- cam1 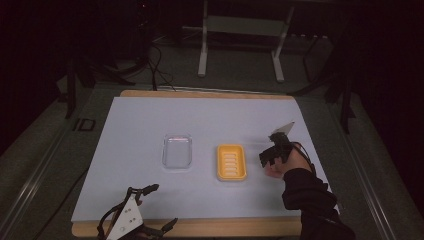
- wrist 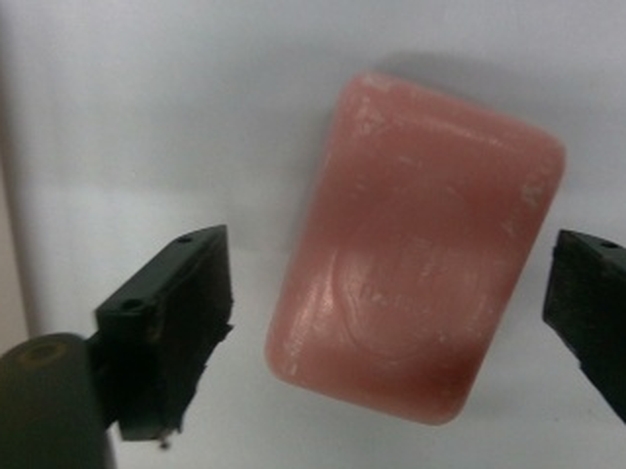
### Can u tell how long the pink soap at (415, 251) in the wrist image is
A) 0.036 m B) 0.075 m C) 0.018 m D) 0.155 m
B

